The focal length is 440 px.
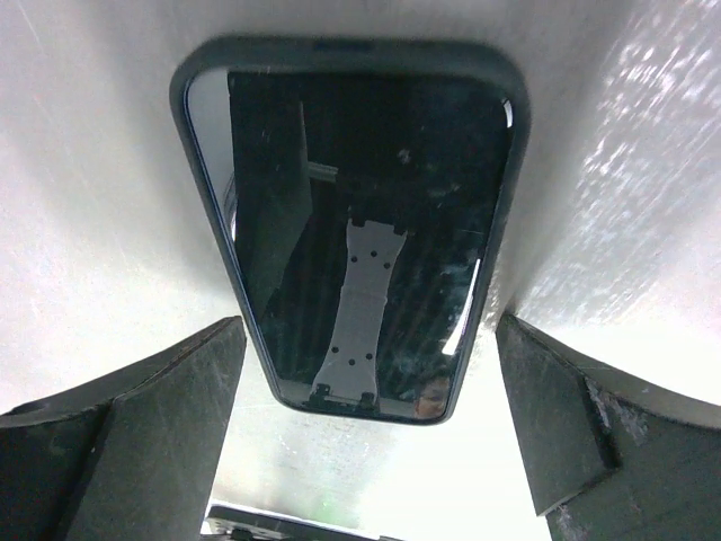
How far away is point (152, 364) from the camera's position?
0.101m

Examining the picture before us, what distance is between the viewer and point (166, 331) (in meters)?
0.184

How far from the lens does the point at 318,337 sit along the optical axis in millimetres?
146

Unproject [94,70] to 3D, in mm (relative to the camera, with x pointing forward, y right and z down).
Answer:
(102, -64, -47)

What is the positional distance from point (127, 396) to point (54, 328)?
0.151m

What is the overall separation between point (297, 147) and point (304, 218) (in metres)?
0.018

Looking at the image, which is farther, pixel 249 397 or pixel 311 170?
pixel 249 397

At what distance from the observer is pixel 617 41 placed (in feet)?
0.267

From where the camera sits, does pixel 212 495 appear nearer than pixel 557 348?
No

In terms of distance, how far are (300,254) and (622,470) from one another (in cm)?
8.6

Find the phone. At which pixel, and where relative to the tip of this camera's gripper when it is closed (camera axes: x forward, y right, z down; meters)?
[361, 225], offset (-0.039, -0.002, -0.030)

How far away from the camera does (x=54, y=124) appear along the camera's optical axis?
0.115m

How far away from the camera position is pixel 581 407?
8.8cm

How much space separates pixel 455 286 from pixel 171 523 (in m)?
0.089

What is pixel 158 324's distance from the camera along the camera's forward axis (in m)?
0.181

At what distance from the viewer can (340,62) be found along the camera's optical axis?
88 mm

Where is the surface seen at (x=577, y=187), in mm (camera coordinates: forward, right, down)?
(105, 51, -20)
